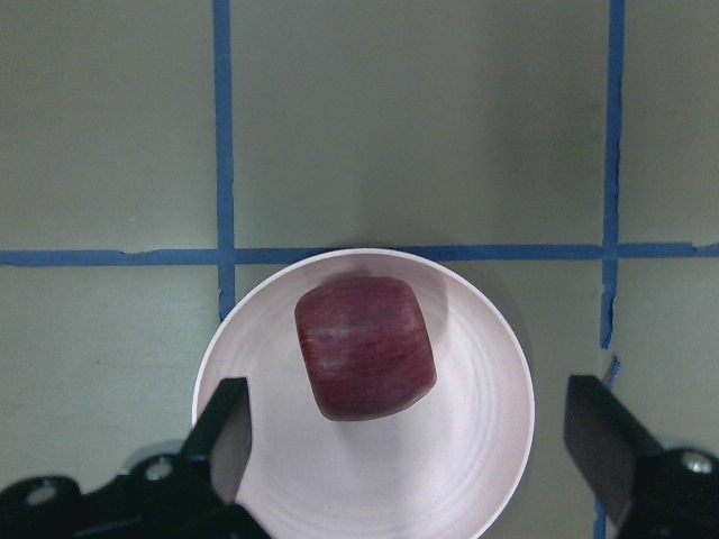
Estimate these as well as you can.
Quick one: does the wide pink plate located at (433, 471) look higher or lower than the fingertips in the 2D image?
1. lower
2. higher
1
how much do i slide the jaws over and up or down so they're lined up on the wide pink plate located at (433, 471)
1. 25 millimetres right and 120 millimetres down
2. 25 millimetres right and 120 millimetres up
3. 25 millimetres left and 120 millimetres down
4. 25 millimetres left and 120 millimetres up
1
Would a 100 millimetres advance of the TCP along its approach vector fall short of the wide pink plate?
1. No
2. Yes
2
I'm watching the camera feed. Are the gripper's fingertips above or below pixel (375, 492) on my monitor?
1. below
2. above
2
